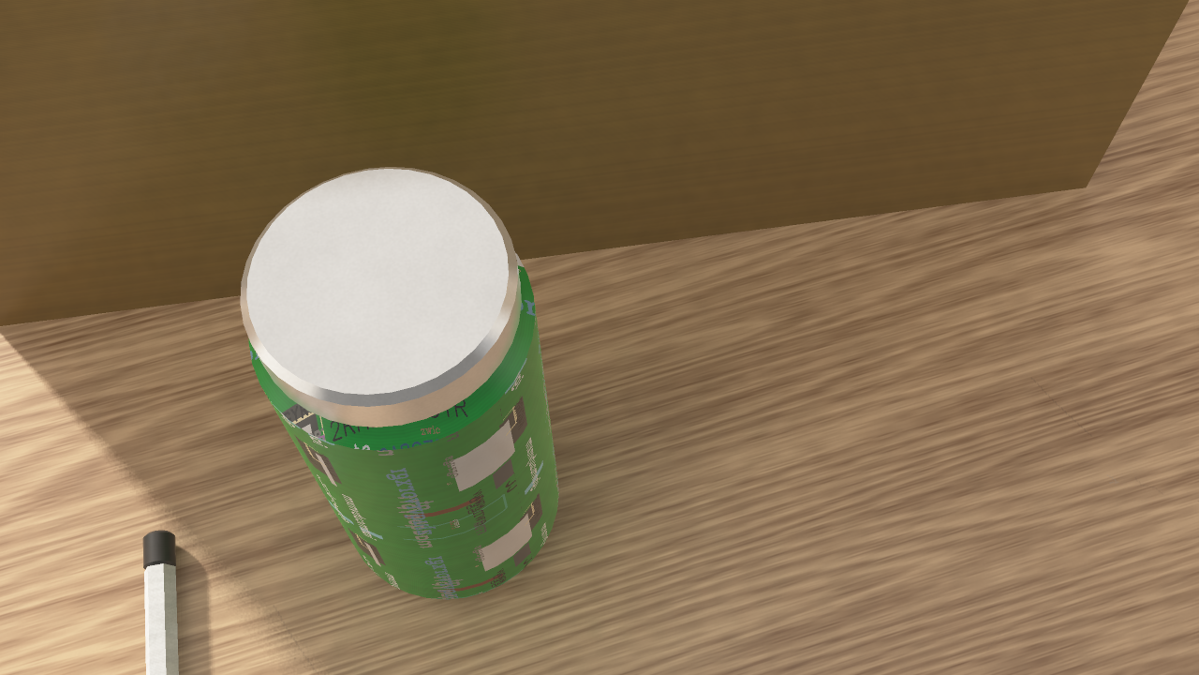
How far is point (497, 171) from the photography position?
414mm

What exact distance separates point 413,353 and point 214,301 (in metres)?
0.201

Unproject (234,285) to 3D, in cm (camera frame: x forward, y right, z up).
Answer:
(45.3, -12.9, 1.8)

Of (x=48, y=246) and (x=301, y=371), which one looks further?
(x=48, y=246)

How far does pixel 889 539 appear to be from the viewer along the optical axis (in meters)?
0.411

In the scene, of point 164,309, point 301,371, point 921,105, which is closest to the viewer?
point 301,371

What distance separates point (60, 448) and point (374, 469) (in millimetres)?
181

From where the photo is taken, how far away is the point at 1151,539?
40.9cm

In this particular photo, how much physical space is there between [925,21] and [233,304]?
25.5 cm

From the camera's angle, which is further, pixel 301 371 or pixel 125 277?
pixel 125 277

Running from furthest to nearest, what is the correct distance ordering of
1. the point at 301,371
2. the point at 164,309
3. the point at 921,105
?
the point at 164,309 → the point at 921,105 → the point at 301,371

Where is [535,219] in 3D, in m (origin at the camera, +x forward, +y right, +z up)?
(0.442, -0.022, 0.041)

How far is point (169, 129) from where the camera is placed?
1.229 feet

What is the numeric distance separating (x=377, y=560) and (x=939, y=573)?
17.7 cm

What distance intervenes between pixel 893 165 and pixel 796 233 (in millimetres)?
44

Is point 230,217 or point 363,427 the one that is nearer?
point 363,427

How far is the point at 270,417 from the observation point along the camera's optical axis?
436 millimetres

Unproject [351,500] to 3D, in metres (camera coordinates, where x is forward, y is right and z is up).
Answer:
(0.332, -0.064, -0.042)

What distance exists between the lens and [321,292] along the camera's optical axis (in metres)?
0.291

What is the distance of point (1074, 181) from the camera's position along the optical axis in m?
0.468

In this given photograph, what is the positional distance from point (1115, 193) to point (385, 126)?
0.270 m

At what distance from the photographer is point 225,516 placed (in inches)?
16.52

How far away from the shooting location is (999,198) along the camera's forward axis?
47.2cm
